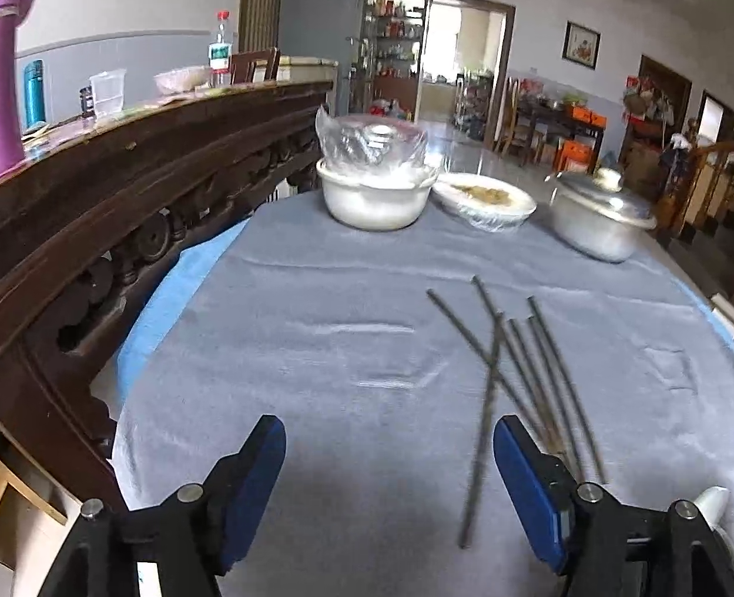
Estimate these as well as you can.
Distance from the round table near (329, 347) to the lidded steel pot near (600, 218)? A rough figure will do. Say it as you would aloud. nineteen inches
Estimate how far from the lens the flat dish near (485, 203) is. A rough figure will do. Say it as you would aloud. twenty-four inches
Does the camera see the white bowl near (374, 197) at a greater distance than the round table near (329, 347)? (yes/no) yes
Which is nearer to the camera, would you say: the lidded steel pot near (600, 218) or the spot at pixel (559, 386)? the spot at pixel (559, 386)
Assess if the dark carved sideboard near (94, 206) is at a larger distance from the camera than the spot at pixel (248, 238). (yes/no) no
the spot at pixel (570, 489) further than 1.5 inches from cam
(yes/no) yes
